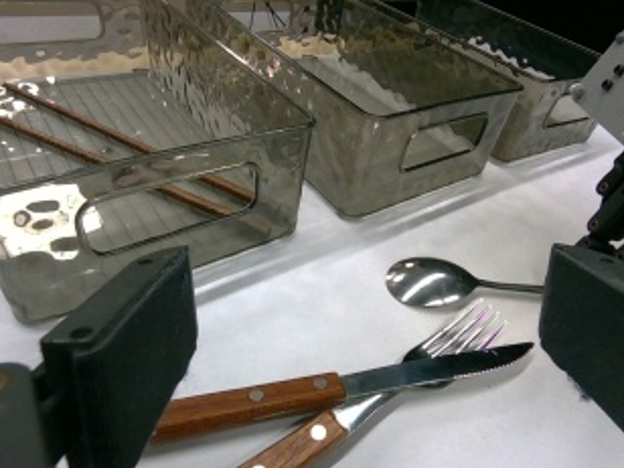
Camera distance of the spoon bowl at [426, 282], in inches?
Approximately 10.1 inches
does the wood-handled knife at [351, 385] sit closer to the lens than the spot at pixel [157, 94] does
Yep
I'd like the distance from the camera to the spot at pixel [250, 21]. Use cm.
Approximately 45.2 centimeters
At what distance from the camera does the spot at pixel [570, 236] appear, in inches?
Approximately 12.4 inches
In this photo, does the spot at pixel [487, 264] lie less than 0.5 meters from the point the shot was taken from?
Yep
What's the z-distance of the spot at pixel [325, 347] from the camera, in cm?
Approximately 21.4 centimeters
